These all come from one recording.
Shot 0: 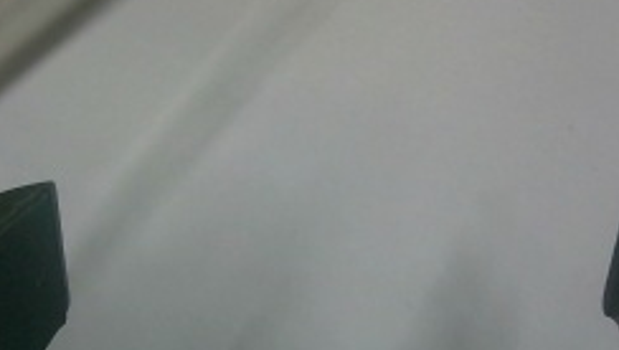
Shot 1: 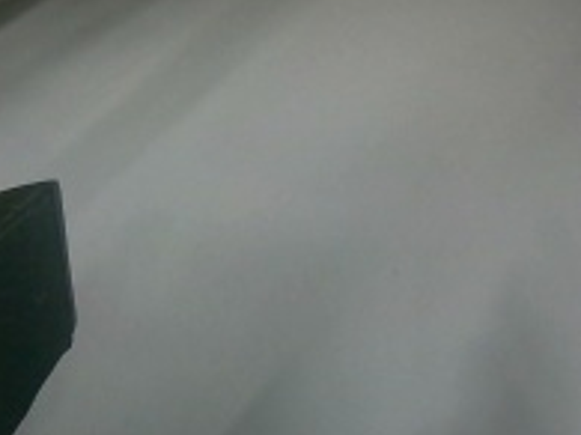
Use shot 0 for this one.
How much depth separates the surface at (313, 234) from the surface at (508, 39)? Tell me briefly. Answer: 5.1 centimeters farther.
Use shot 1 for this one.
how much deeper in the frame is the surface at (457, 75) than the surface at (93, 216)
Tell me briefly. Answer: The surface at (457, 75) is 3.5 centimeters farther back.
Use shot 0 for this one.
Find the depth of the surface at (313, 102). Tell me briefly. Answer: About 17.8 centimeters.
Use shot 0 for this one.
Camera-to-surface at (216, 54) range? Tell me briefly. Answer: Its depth is about 18.7 centimeters.
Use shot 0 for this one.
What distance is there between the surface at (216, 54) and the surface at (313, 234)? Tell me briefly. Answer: Straight line: 7.5 centimeters.
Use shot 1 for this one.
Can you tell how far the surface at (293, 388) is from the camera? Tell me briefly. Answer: Maybe 13.6 centimeters.
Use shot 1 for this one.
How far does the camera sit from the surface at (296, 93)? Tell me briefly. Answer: Around 18.6 centimeters.
